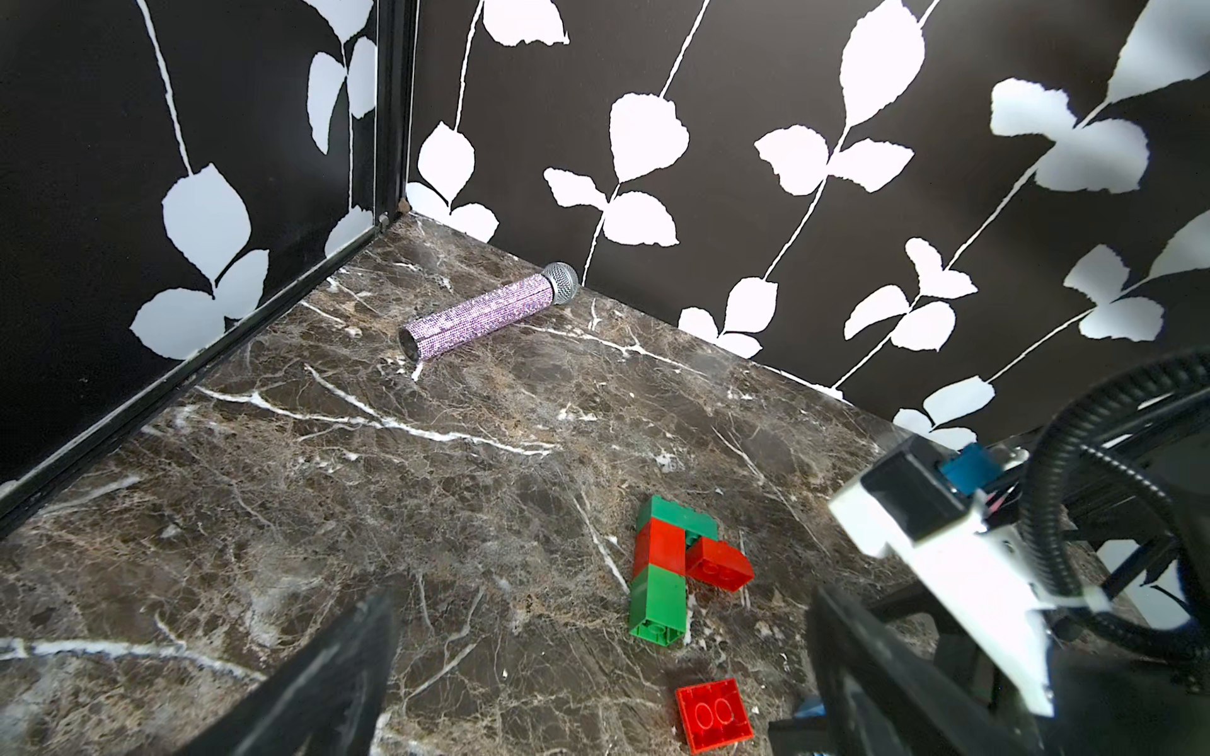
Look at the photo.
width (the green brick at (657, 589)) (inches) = 1.6
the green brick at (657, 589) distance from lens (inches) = 12.3
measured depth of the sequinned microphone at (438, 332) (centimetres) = 40.7
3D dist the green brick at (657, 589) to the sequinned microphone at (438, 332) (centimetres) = 28.5
